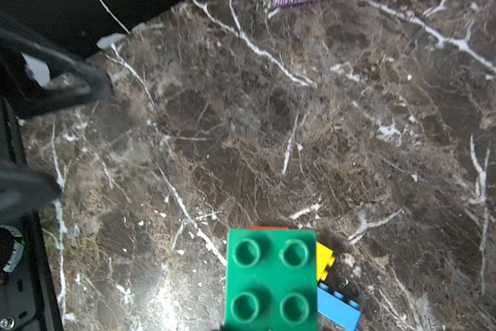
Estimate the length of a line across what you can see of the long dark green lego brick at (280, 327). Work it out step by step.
Real size ≈ 3.0 cm
Endpoints: (224, 327), (317, 327)
Apparent size = 317 - 224 = 93 px
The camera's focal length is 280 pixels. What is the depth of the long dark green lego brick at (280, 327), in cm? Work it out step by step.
Depth = focal length * real size / apparent size = 280 * 3.0 / 93 = 9.0 cm
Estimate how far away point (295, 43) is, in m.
0.424
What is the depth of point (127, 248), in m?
0.356
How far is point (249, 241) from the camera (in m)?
0.096
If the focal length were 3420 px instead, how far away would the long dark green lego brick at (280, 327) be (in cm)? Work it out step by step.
Depth = focal length * real size / apparent size = 3420 * 3.0 / 93 = 110.3 cm
